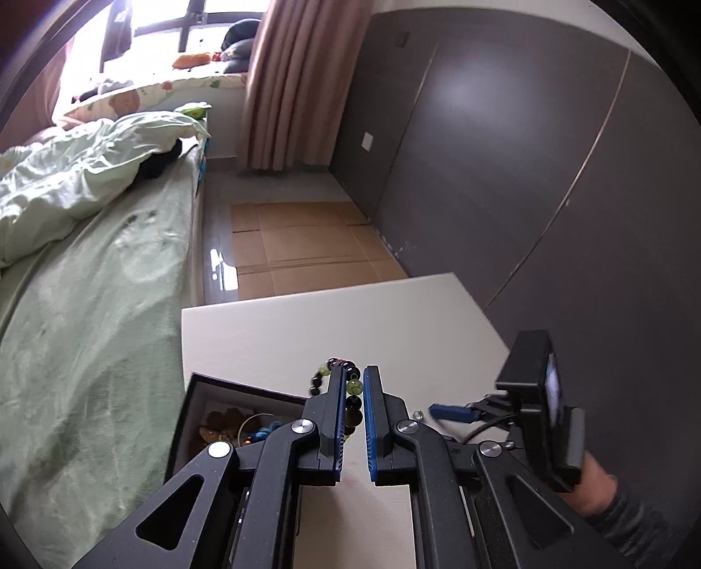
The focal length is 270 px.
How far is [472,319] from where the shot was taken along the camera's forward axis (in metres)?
0.40

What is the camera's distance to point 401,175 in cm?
104.7

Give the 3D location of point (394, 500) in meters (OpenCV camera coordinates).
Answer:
(0.040, 0.191, 0.209)

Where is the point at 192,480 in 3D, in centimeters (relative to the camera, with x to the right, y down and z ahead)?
(-4.3, 4.7, 5.1)

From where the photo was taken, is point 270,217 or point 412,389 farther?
point 270,217

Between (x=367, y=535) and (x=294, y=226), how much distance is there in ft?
3.89

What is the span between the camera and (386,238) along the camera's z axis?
123.4 centimetres

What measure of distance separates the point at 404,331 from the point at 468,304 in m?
0.14

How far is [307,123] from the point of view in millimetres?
1312

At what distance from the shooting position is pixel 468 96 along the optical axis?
638 mm

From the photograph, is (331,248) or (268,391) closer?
(268,391)

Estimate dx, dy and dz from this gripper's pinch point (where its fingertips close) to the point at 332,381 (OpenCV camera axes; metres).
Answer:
(-0.008, -0.002, -0.019)

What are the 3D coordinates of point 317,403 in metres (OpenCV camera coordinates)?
(-0.013, 0.038, 0.098)

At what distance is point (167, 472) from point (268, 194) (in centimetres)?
143.0

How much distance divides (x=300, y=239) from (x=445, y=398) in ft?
3.23

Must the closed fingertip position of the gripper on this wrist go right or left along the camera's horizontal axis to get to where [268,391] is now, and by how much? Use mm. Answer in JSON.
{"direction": "left", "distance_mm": 67}

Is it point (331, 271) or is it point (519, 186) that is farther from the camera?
point (331, 271)

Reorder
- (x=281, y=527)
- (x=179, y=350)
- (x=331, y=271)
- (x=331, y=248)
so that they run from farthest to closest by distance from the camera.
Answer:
1. (x=331, y=248)
2. (x=331, y=271)
3. (x=179, y=350)
4. (x=281, y=527)

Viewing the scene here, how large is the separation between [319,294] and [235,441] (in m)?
0.22

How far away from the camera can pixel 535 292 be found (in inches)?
24.37

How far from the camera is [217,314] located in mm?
297

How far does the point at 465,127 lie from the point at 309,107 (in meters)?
0.98

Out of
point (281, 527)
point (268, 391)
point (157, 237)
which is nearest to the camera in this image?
point (281, 527)

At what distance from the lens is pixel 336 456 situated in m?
0.07

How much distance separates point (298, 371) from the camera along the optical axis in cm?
28.1

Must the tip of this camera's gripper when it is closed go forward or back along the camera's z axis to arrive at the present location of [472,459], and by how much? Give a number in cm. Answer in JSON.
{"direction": "back", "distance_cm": 6.7}

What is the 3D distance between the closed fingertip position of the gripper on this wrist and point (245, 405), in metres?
0.15
